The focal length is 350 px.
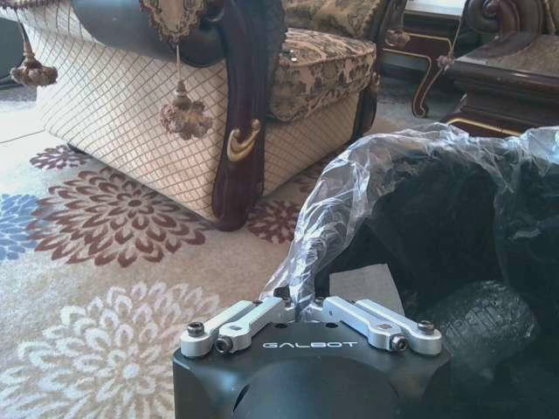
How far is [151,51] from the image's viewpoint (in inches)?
24.71

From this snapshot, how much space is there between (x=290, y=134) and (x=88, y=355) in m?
0.748

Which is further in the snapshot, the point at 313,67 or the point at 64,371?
the point at 313,67

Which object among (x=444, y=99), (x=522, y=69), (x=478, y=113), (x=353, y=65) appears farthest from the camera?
(x=444, y=99)

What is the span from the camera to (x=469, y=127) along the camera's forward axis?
66.4 centimetres

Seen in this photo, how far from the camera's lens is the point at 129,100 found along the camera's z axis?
0.938 m

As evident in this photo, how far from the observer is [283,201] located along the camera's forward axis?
1.134 metres

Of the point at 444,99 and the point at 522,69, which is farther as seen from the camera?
the point at 444,99

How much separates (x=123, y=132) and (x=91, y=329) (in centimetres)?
55.8

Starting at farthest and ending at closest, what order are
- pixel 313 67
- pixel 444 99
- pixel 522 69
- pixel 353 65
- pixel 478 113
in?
pixel 444 99
pixel 353 65
pixel 313 67
pixel 478 113
pixel 522 69

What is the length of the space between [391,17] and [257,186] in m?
0.880

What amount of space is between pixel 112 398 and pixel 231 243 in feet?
1.481

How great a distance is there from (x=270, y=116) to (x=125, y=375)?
685mm

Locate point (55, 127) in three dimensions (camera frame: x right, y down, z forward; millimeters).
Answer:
(-798, -311, 1211)

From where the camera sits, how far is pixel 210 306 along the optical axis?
76.3 cm

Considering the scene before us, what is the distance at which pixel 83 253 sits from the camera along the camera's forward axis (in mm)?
871

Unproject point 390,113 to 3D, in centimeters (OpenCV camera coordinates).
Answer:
(62.0, -56.5, 192.8)

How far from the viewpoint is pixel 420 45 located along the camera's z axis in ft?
5.684

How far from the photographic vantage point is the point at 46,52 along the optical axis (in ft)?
3.533

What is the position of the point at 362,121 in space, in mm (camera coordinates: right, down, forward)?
(345, -392, 1453)

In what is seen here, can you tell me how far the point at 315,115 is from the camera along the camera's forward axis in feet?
3.639

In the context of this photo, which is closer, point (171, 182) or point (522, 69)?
point (522, 69)

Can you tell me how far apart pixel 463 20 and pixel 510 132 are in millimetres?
1252
